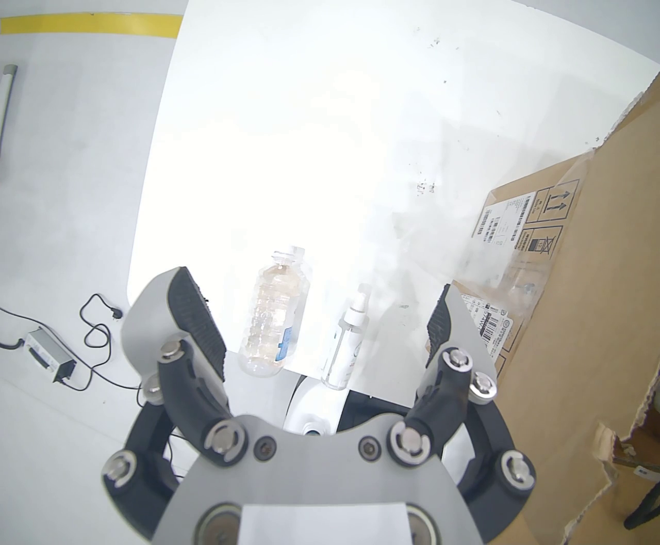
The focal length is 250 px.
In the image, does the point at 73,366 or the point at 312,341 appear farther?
the point at 73,366

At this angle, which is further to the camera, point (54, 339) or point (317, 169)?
point (54, 339)

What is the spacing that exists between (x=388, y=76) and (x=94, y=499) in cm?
220.9

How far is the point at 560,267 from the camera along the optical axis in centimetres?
15.1

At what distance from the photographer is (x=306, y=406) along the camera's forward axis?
2.278ft

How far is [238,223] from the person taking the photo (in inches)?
14.35

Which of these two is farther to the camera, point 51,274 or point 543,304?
point 51,274

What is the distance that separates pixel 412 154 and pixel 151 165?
38.6cm

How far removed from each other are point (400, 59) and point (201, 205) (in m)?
0.341

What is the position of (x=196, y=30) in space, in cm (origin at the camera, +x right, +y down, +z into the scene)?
(-18.4, -35.7, 33.2)

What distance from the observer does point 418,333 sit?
0.358 m

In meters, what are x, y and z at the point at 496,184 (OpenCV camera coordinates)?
(0.233, -0.120, 0.318)

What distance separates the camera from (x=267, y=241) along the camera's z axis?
36.4 centimetres

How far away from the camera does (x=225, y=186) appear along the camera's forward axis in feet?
1.179

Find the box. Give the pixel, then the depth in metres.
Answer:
(578, 310), 0.127 metres

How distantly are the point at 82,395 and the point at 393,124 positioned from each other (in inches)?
66.83

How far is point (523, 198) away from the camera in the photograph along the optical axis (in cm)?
22.5

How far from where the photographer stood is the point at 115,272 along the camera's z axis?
3.430 feet

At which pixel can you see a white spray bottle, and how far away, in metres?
[347, 345], 0.332 metres

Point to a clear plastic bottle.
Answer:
(273, 320)
